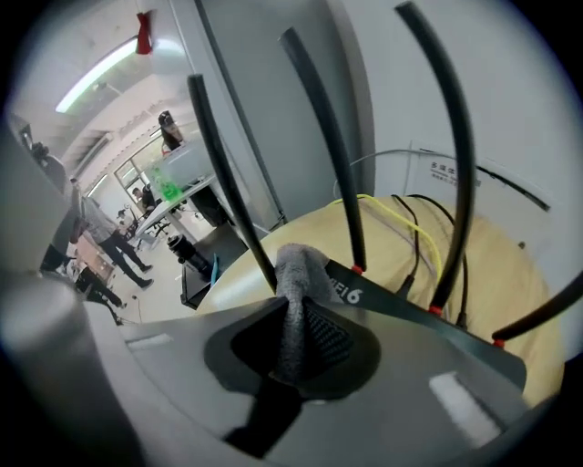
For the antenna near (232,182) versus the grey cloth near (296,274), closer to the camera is the antenna.
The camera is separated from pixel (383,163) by 298 millimetres.
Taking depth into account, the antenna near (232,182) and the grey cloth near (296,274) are 84 millimetres apart.
